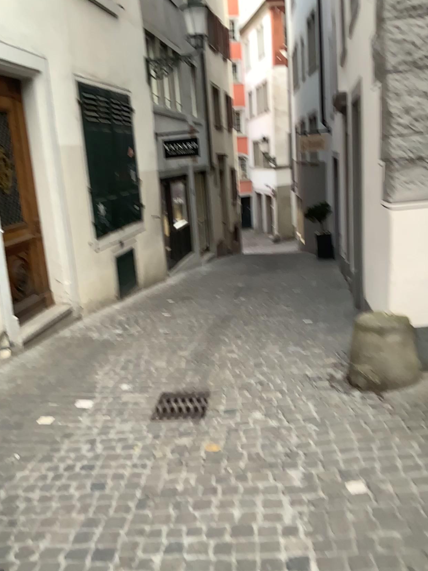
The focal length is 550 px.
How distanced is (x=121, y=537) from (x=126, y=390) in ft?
6.10

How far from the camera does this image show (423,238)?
365 centimetres

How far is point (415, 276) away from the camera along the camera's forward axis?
3714mm

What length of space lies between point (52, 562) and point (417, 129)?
3186 mm

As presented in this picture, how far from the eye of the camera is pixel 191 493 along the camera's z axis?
2.71m

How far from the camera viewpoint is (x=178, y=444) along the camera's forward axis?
3.26 metres

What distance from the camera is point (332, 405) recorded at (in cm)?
356

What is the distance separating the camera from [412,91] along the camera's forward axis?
3486 millimetres

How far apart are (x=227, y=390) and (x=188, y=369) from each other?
0.62 m

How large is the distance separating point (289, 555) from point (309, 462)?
732 millimetres

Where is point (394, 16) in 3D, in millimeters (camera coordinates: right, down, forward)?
(1117, -1661, 3403)

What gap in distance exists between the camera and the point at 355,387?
379 cm

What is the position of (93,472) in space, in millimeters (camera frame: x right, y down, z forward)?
(-661, 1025, 2988)

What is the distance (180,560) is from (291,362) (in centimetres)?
247

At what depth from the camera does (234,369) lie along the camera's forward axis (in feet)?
14.7

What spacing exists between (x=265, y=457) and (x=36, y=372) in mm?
2486

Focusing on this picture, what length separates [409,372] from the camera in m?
3.68

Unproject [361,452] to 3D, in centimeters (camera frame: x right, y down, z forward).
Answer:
(78, 88, 292)
